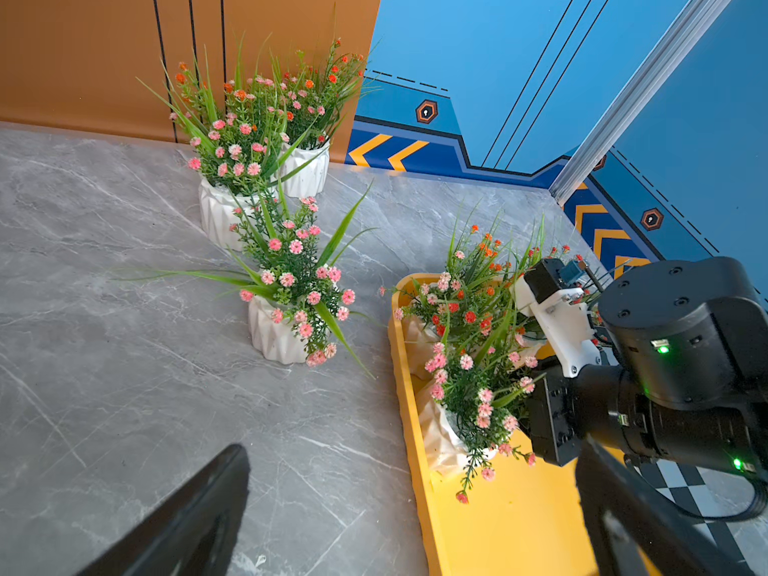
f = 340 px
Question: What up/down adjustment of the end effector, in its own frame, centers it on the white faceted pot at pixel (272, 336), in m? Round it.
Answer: Down: 0.12 metres

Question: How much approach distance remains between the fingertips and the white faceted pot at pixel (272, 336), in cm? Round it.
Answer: ~21 centimetres

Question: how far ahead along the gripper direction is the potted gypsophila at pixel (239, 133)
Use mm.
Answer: ~303 millimetres

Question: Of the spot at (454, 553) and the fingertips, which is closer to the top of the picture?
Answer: The fingertips

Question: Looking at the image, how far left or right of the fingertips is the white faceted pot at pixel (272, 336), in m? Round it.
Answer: Left: 0.14 metres

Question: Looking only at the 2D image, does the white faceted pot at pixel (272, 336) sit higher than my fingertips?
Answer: Yes

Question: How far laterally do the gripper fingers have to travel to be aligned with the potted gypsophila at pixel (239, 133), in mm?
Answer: Left: 178 millimetres

